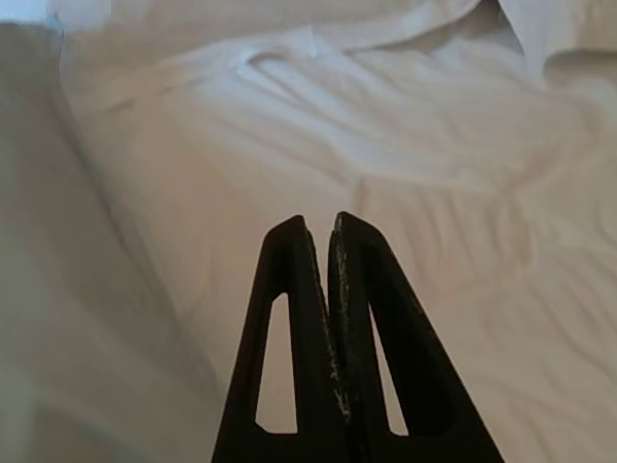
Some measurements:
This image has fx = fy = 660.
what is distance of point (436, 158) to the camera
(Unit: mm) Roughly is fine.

The photo places point (436, 158) at a depth of 677 mm.

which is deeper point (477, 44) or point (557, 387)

Comparing point (557, 387) and point (477, 44), the more distant object is point (477, 44).

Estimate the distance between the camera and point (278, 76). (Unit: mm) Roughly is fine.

The depth of point (278, 76) is 772 mm.

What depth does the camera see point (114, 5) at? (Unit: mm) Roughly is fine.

Point (114, 5) is at a depth of 715 mm.

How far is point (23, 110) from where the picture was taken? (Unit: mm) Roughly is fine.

Measured from the camera, point (23, 110) is 500 mm away.

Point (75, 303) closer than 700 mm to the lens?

Yes

